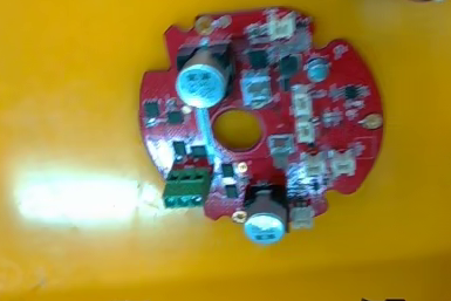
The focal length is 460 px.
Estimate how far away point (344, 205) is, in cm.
20.4
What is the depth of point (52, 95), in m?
0.17
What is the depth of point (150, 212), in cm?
19.6
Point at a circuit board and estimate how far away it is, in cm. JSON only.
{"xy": [316, 122], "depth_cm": 17.2}
